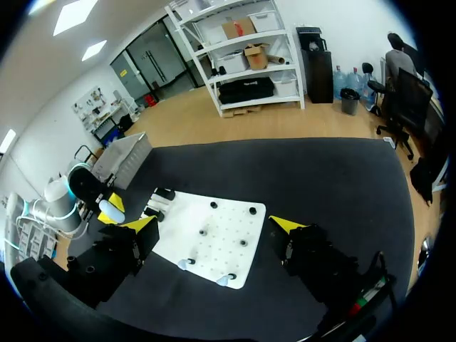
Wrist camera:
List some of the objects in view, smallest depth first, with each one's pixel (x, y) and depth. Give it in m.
white perforated board: [221, 236], 0.252 m
white plastic storage box: [127, 144], 0.644 m
cardboard box: [256, 55], 1.195 m
white plastic storage box: [236, 61], 1.359 m
white plastic storage box: [285, 83], 1.469 m
black fabric bag: [237, 90], 1.810 m

